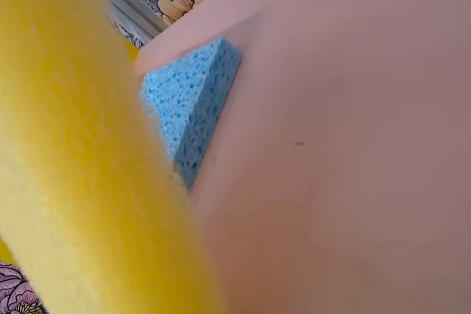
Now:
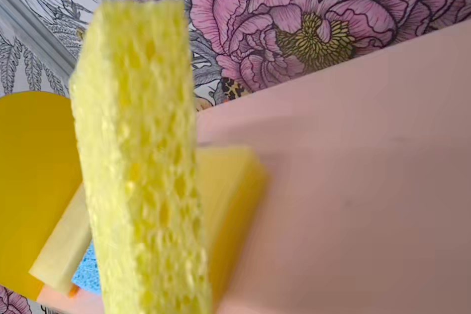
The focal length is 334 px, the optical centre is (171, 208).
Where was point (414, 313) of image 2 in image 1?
out of view
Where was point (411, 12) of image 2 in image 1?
out of view
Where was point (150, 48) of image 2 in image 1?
moved
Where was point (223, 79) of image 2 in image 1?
out of view
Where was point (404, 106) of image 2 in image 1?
out of view
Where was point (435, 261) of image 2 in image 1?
out of view
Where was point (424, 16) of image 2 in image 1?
out of view
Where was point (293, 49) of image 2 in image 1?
out of view
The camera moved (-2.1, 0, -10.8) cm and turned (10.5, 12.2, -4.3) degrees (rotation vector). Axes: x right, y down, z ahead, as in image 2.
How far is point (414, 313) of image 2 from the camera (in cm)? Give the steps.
In image 1: out of view, so can't triangulate
Depth ~ 12.9 cm
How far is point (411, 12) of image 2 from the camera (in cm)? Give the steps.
In image 1: out of view, so can't triangulate
Depth ~ 35.8 cm
